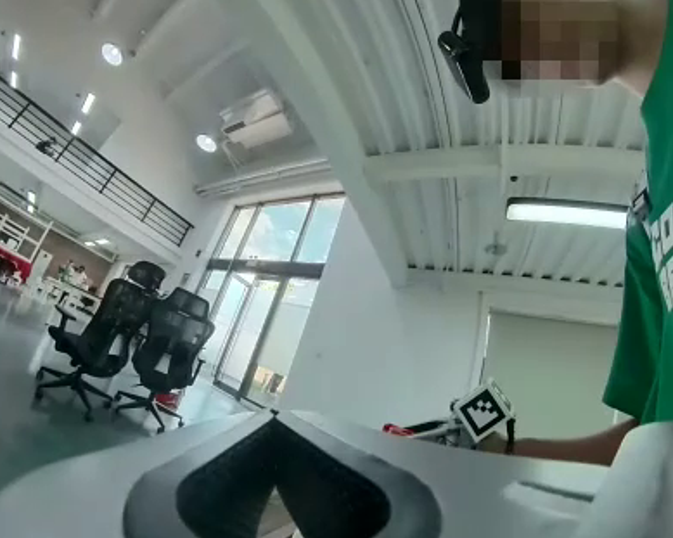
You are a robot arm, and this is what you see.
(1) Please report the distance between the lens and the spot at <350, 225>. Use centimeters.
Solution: 447.7 cm
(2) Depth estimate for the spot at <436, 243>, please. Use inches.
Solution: 115.5 in
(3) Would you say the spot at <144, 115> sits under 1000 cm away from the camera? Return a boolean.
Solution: true
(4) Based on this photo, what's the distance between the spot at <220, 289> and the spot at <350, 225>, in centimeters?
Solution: 321.0 cm
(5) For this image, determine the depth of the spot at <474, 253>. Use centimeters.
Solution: 290.0 cm
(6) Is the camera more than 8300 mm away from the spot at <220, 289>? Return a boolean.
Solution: false
